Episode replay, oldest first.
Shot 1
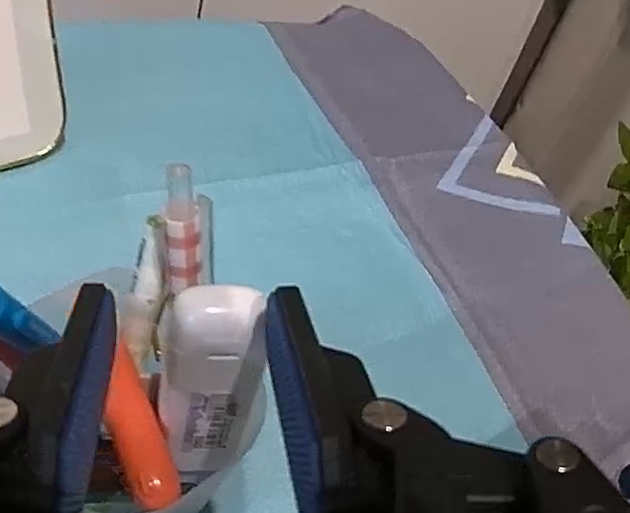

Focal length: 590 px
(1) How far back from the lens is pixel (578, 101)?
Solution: 890 mm.
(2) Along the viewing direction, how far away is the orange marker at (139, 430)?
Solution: 138 mm.
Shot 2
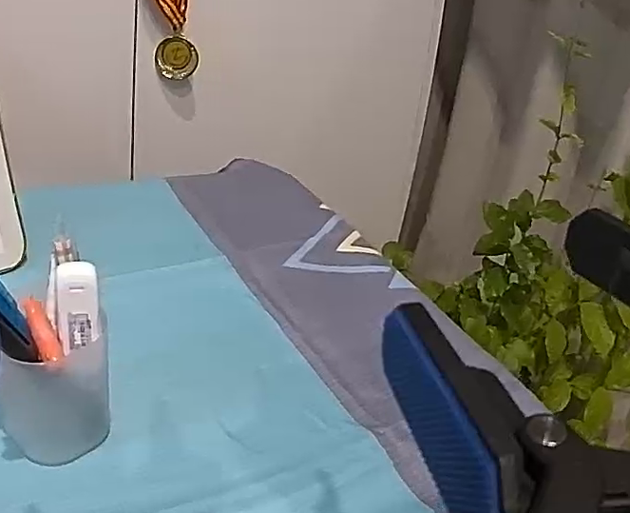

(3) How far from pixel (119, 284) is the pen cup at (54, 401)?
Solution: 209 mm.
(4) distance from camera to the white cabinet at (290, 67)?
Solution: 874 mm.
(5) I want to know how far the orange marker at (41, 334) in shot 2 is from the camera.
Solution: 300 mm.
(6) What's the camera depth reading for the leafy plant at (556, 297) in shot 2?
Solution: 787 mm.
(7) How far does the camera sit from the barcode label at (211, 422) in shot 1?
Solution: 146 mm.
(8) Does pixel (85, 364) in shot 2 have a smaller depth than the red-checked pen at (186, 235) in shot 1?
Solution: No.
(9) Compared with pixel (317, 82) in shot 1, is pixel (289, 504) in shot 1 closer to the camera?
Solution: Yes.
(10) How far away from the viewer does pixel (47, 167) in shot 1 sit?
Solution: 305 mm.
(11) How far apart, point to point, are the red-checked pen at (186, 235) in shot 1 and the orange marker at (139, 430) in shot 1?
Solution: 52 mm.
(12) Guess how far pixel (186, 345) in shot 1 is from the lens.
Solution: 130 mm.
